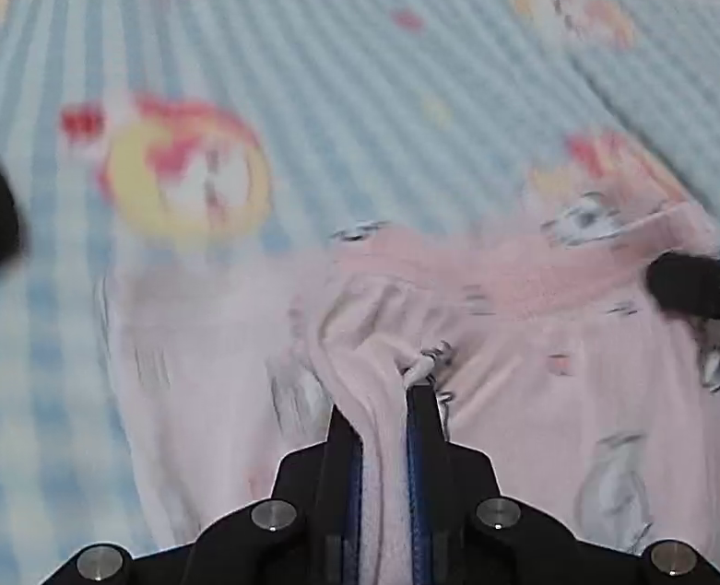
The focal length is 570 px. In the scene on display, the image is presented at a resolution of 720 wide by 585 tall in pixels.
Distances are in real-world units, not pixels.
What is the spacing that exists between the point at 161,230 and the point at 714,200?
41.1 centimetres

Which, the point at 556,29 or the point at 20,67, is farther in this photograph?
the point at 556,29

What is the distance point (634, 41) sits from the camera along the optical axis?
1.688 feet

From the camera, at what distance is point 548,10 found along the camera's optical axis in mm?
546

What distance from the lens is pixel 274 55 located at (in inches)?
15.69

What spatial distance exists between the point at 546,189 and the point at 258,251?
193mm

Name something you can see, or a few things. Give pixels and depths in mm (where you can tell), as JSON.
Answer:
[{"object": "pink pyjama trousers", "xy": [585, 374]}, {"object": "blue checked blanket", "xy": [300, 15], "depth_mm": 457}]

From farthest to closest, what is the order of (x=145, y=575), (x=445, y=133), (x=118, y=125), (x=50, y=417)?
(x=445, y=133) → (x=118, y=125) → (x=50, y=417) → (x=145, y=575)

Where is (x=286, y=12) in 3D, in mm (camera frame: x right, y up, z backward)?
(-67, 245, -455)

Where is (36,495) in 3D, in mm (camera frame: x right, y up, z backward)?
(-108, -69, -160)

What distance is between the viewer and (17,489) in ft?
0.520

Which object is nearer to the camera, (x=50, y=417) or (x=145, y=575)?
(x=145, y=575)

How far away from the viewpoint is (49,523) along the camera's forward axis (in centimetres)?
15.5

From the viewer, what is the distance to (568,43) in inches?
20.45

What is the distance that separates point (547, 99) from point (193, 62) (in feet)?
0.979

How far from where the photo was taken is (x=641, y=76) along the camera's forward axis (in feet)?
1.595

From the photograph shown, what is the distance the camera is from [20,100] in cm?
28.9
